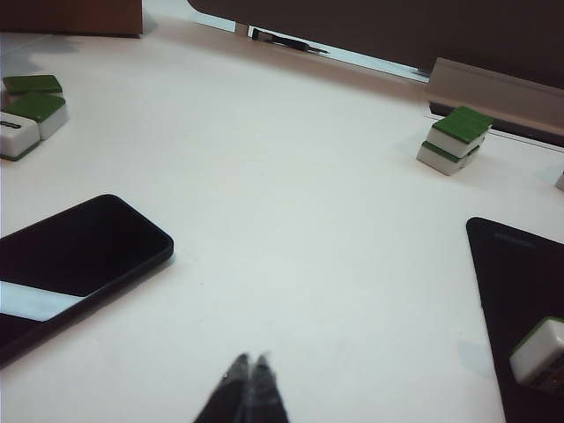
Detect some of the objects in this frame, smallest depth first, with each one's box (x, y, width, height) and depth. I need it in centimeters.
- black smartphone: [0, 195, 174, 172], 24.1 cm
- black tablet: [466, 218, 98, 205], 32.2 cm
- black pen: [252, 28, 77, 26], 69.4 cm

